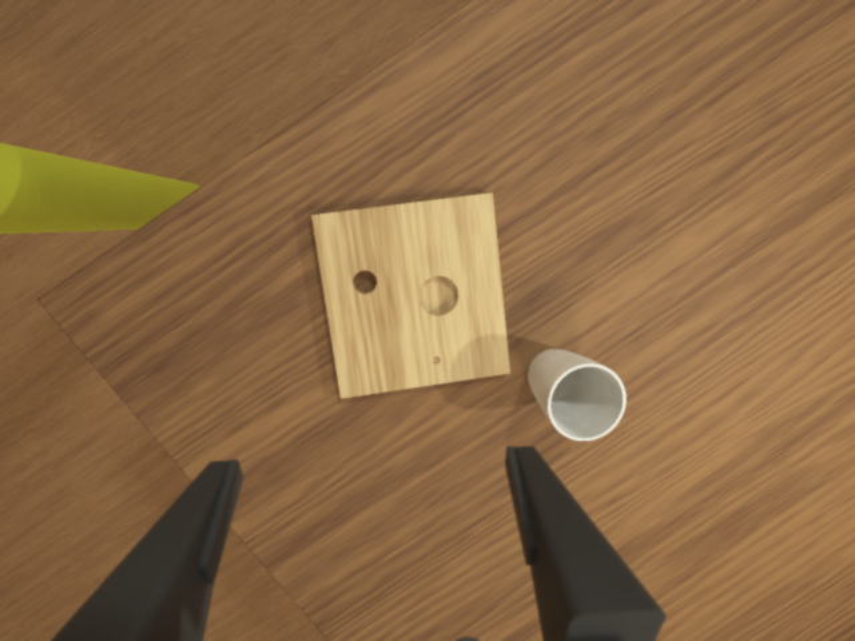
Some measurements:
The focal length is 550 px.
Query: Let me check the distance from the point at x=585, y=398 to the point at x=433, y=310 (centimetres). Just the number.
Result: 15.1
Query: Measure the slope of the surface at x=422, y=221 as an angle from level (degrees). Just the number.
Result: 0
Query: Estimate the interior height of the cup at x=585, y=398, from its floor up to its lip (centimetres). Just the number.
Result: 7.4
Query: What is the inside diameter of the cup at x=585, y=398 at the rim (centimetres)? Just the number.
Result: 5.7
